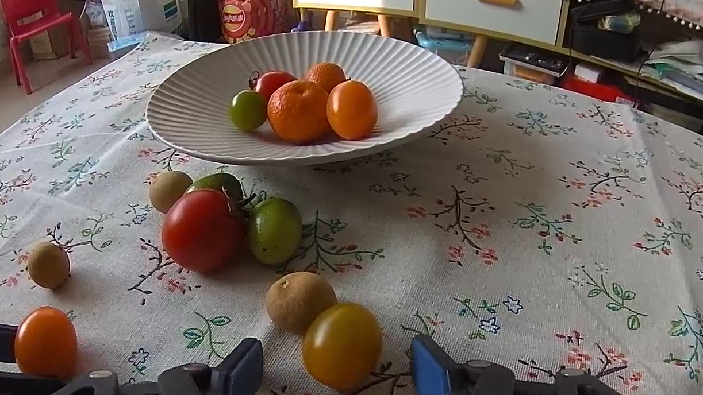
Say the red tomato at (202,234) is blown rightward. Does it drift toward the edge or the middle of the image? Answer in JSON.
Answer: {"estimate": "the middle"}
If the red tomato at (202,234) stays put and the olive-yellow tomato at (342,343) is nudged sideways toward it, is the olive-yellow tomato at (342,343) nudged right or left? Answer in JSON.
Answer: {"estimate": "left"}
